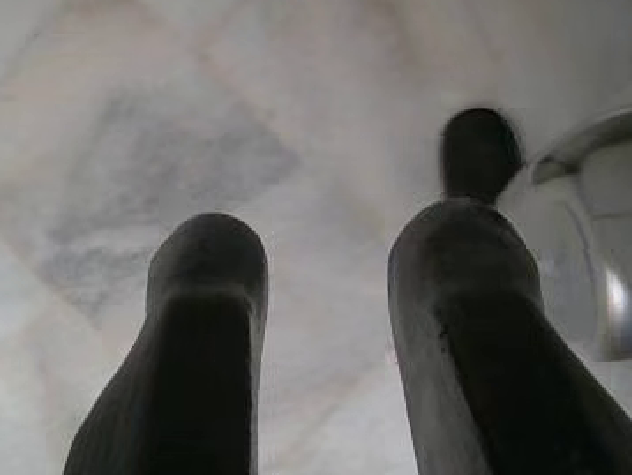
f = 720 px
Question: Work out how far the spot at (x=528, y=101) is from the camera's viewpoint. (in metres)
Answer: 0.589 m

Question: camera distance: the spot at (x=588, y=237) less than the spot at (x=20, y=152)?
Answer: yes

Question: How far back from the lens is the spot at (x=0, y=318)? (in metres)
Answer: 0.635 m

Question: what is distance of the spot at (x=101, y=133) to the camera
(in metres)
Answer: 0.605 m

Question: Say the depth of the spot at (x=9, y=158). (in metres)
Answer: 0.611 m

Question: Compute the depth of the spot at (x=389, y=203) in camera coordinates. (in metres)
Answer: 0.606 m

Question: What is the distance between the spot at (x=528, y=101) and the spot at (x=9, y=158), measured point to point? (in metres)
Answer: 0.442 m

